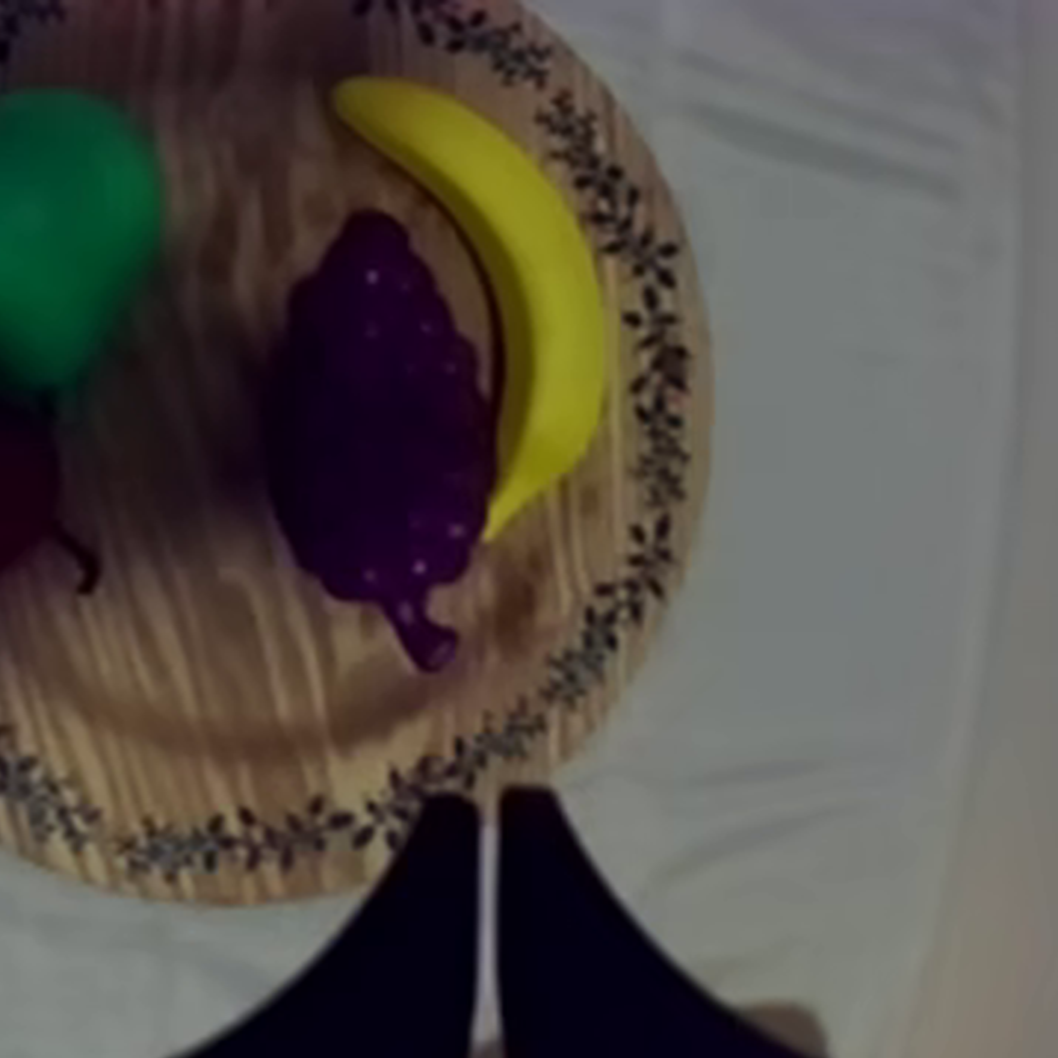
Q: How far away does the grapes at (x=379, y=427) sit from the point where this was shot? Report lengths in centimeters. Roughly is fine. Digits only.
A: 31
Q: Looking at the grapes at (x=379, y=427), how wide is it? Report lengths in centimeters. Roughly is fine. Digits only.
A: 7
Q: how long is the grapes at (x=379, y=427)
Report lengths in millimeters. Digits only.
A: 116
